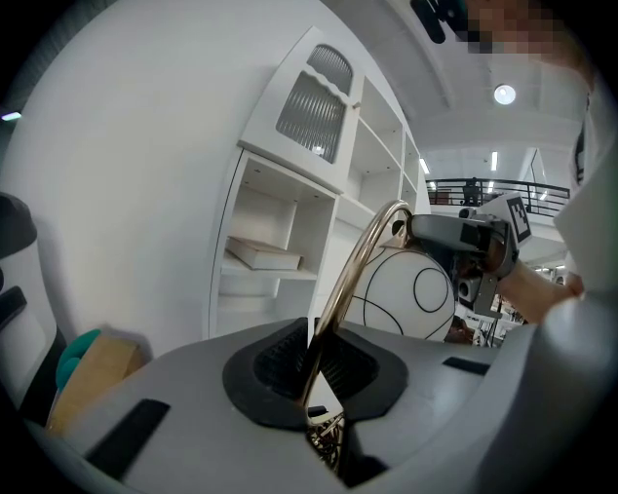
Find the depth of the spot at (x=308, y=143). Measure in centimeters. Depth: 31.6 centimeters.
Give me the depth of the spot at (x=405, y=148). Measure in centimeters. Somewhere near 76.3 centimeters.
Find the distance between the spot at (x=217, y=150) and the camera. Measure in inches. The camera is 9.0 inches from the spot at (x=217, y=150).
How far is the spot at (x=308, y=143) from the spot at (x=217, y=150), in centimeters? roughly 20.7 centimeters
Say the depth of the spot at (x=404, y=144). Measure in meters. About 0.631 meters.
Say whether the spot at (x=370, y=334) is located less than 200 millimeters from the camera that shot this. Yep
